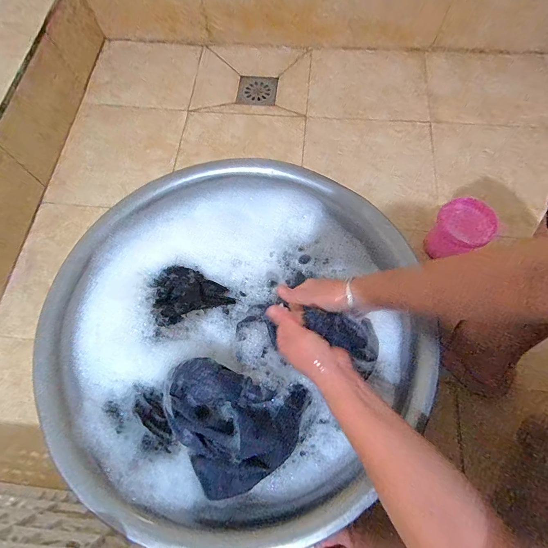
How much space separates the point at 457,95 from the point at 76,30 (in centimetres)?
97.6

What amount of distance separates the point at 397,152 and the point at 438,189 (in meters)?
0.131

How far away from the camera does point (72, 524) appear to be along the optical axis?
0.435 meters

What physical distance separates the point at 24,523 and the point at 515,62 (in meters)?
1.378

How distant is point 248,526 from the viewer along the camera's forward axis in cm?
38.4

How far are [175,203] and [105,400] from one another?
32.2cm

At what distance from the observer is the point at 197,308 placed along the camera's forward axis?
0.509 m

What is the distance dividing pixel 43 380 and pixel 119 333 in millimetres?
106

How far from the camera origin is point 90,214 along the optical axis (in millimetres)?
722

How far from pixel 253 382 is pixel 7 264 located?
1.893 ft

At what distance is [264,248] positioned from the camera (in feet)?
1.804

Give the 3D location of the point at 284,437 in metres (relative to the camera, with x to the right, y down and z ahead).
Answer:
(0.014, 0.212, 0.417)

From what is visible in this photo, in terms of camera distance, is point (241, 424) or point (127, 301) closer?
point (241, 424)

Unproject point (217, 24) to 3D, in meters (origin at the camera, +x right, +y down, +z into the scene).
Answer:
(-0.154, -0.679, 0.877)

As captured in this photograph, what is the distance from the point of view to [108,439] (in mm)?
425

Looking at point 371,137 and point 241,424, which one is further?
point 371,137

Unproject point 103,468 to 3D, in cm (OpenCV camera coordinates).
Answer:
(-21.3, 24.3, 40.2)

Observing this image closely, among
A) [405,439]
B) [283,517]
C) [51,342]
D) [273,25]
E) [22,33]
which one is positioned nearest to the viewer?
[405,439]

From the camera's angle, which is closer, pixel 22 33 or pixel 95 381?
pixel 95 381

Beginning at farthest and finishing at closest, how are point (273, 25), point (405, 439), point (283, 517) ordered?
point (273, 25), point (283, 517), point (405, 439)

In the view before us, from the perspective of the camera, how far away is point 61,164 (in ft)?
2.529

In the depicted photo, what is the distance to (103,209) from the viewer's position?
729mm

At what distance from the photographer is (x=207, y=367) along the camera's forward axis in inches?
16.25
